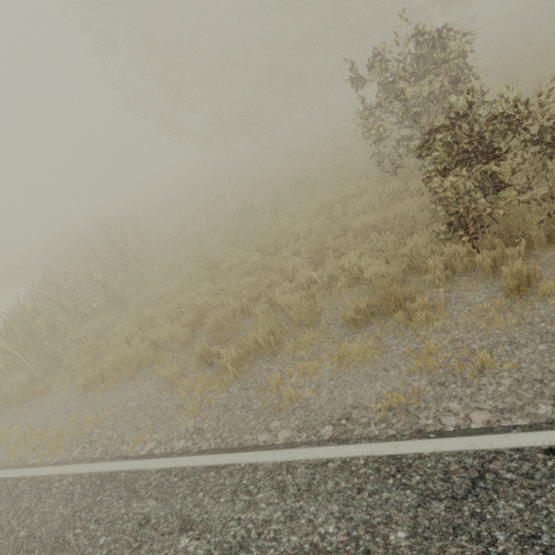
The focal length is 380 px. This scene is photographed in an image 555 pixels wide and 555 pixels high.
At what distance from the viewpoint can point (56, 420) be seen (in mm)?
7897

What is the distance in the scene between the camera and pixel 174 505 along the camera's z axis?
436 centimetres

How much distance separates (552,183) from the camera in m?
7.04

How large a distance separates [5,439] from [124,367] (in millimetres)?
3009

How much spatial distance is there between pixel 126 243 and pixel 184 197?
1075 cm

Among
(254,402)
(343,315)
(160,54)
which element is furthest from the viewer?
(160,54)

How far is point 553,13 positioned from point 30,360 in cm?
3493

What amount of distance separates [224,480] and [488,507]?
2.84m

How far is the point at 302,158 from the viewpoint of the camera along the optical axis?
2112cm

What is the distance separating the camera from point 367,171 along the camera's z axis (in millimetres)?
13299

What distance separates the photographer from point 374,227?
9509mm

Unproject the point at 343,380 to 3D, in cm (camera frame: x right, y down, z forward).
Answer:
(94, 147, 524)

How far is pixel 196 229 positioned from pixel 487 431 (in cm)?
1533

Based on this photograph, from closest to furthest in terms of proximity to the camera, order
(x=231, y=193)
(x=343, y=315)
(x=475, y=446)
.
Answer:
1. (x=475, y=446)
2. (x=343, y=315)
3. (x=231, y=193)

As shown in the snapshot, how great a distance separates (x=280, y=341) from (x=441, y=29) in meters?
7.63

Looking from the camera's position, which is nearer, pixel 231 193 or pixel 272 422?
pixel 272 422

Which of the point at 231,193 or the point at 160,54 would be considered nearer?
the point at 231,193

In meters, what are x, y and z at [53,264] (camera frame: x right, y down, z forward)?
(-12.66, -0.59, 22.45)

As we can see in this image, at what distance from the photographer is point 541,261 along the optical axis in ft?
18.6

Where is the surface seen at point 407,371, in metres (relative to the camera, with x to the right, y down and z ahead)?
(1.68, 1.22, 4.77)

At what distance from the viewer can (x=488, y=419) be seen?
12.3 feet

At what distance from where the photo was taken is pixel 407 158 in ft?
42.2

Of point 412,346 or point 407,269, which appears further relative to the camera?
point 407,269
